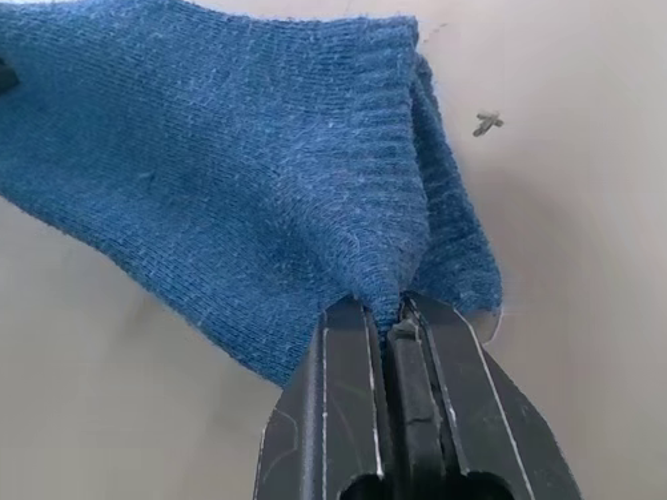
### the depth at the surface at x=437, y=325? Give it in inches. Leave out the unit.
3.0

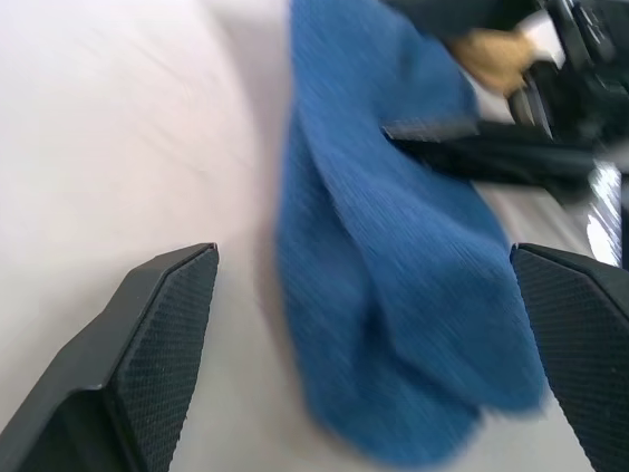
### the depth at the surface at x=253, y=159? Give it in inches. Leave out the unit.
5.0

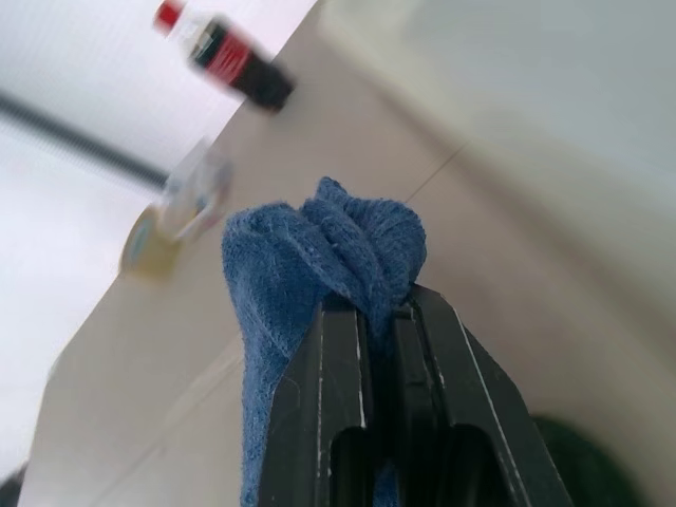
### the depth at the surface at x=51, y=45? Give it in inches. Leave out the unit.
27.8

